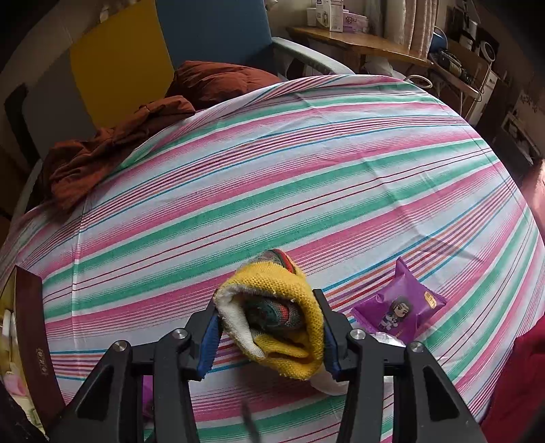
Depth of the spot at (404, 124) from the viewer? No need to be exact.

23 cm

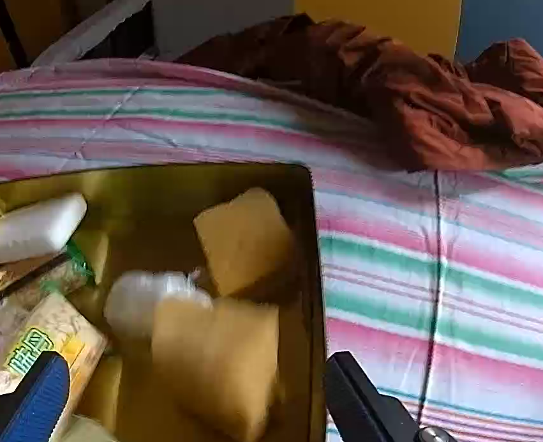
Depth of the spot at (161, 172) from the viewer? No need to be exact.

28 cm

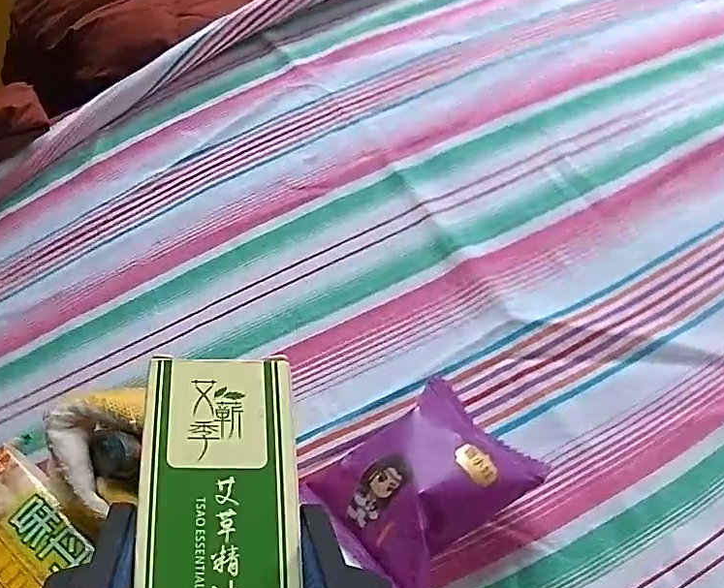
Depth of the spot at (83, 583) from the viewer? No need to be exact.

8 cm

